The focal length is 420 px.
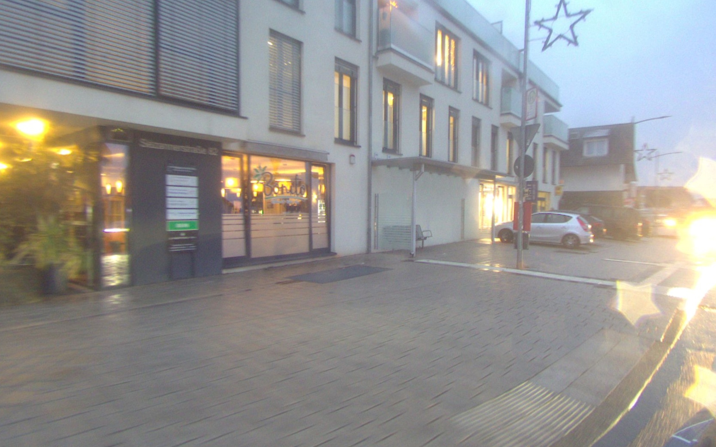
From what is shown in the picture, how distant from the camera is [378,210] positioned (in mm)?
14294

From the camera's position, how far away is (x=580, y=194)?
41626 mm

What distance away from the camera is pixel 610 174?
41.2 m

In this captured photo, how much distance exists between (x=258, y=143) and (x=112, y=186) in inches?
132

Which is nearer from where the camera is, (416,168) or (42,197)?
(42,197)

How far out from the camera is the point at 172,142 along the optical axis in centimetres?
855

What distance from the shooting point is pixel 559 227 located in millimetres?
18344

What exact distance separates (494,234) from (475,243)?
4.52 ft

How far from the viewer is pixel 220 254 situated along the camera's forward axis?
952 cm

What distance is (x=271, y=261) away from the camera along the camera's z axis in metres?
10.7

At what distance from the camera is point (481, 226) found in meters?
21.4

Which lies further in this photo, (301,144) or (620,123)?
(620,123)

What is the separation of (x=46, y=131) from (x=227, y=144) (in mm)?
3519

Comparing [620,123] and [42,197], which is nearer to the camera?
[42,197]

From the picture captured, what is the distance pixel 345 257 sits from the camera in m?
12.7

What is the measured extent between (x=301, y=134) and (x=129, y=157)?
464 cm

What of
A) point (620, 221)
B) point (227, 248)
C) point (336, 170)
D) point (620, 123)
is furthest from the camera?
point (620, 123)

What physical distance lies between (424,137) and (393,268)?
7929mm

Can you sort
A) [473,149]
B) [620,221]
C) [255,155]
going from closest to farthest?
[255,155], [473,149], [620,221]

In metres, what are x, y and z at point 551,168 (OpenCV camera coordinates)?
(14.09, -3.89, 31.55)

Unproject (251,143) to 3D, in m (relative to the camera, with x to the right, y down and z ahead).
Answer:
(-2.51, -1.81, 9.87)

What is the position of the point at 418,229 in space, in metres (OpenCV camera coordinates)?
(2.33, 0.22, 16.49)

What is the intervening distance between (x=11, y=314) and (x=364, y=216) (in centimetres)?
948
